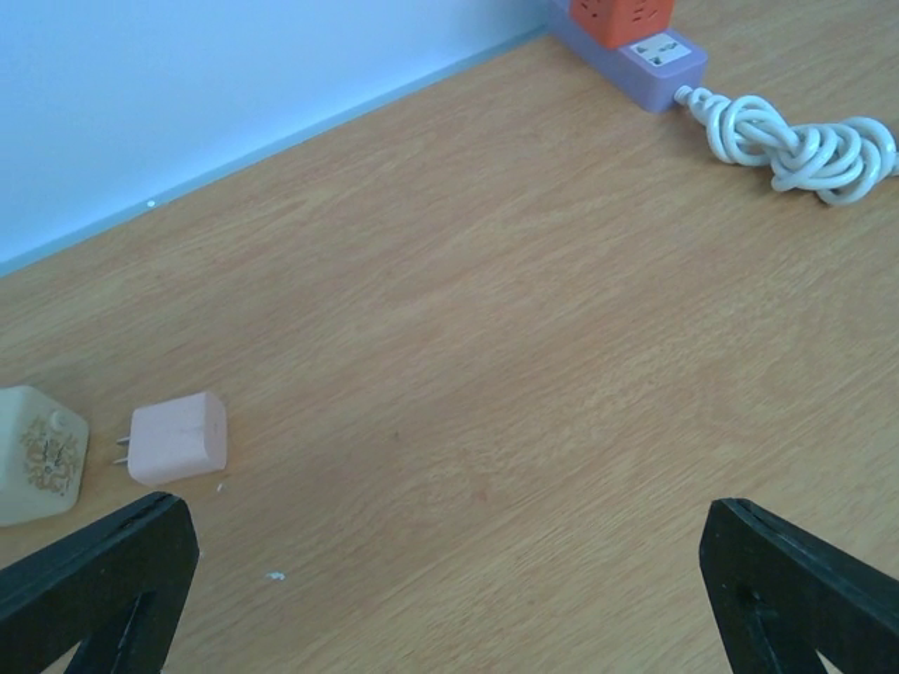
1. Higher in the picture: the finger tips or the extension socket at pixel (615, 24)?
The extension socket at pixel (615, 24).
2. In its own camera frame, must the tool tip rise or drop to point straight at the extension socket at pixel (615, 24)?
Up.
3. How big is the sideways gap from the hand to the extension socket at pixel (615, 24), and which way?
Right by 122 mm.
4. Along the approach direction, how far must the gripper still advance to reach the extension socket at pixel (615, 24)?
402 mm.
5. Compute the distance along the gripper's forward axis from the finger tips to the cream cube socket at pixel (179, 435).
162 mm.
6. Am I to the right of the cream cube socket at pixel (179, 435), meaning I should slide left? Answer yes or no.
Yes.
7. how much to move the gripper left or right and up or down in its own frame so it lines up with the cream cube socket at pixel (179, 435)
Left by 143 mm, then down by 103 mm.
